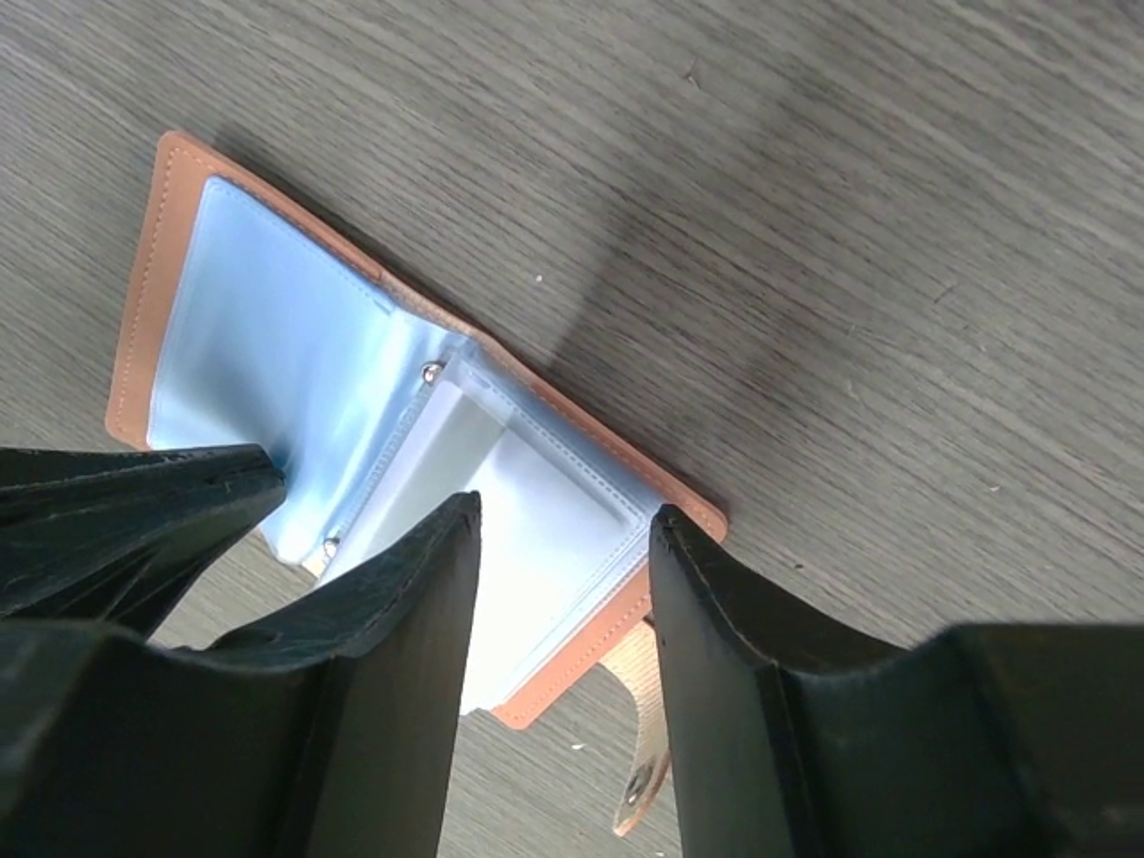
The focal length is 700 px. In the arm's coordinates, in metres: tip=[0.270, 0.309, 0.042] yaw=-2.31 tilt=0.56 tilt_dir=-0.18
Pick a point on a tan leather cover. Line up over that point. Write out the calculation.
Tan leather cover: pixel (188, 161)
Where the gripper would land: (582, 482)
Gap right in the image ≈ -0.094 m
Gap up in the image ≈ 0.069 m
Image right, in the arm's axes = (cos(yaw), sin(yaw)) = (cos(-2.31), sin(-2.31)) = (-0.674, -0.739)
Image up, in the arm's axes = (-sin(yaw), cos(yaw)) = (0.739, -0.674)
Move = gap right * image right + gap up * image up = -0.094 * (-0.674, -0.739) + 0.069 * (0.739, -0.674) = (0.114, 0.023) m
Goal = tip + move = (0.270, 0.309) + (0.114, 0.023) = (0.384, 0.332) m
Length of the move = sqrt(0.114^2 + 0.023^2) = 0.116 m
Lined up already (within 0.02 m)? 0.116 >= 0.02, so no
